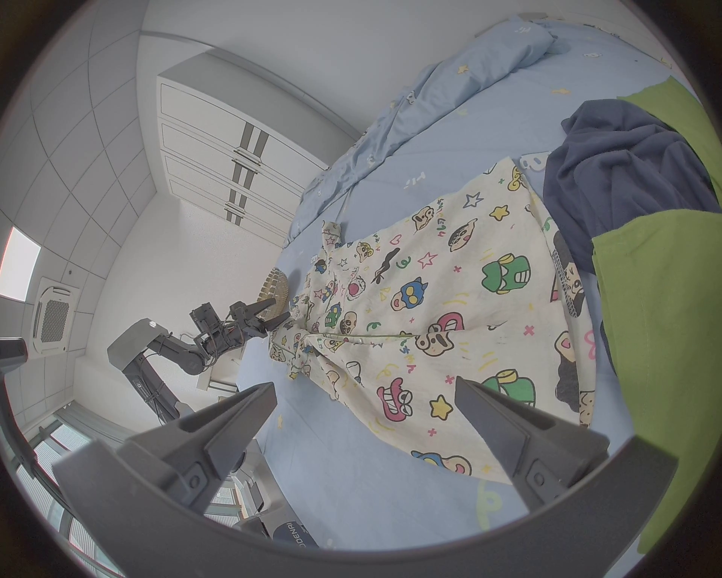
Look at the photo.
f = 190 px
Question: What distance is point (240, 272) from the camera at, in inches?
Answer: 95.6in.

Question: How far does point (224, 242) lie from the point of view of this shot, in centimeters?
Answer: It's roughly 218.7cm from the lens.

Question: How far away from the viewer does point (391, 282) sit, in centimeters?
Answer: I'd say 28.1cm.

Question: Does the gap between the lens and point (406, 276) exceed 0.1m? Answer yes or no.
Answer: Yes

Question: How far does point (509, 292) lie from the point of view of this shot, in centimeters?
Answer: About 14.7cm from the camera.

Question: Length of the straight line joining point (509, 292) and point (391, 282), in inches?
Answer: Best guess: 6.3in.

